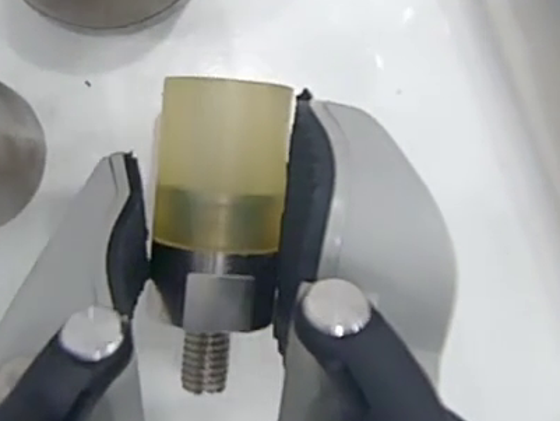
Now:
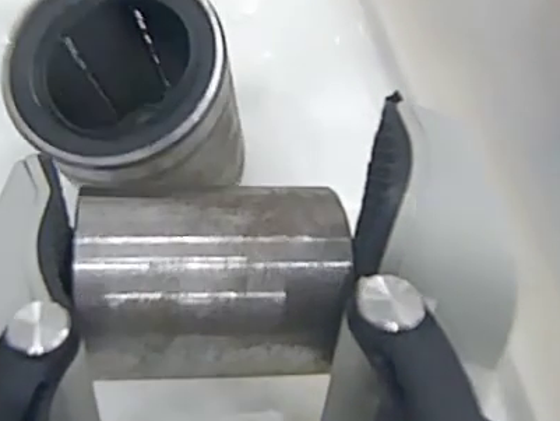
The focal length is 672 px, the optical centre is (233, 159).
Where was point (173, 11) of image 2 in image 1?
out of view
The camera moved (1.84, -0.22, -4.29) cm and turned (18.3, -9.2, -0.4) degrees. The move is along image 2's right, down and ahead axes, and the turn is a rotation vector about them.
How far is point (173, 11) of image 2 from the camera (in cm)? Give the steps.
In image 1: out of view, so can't triangulate
Estimated depth ~ 15.2 cm
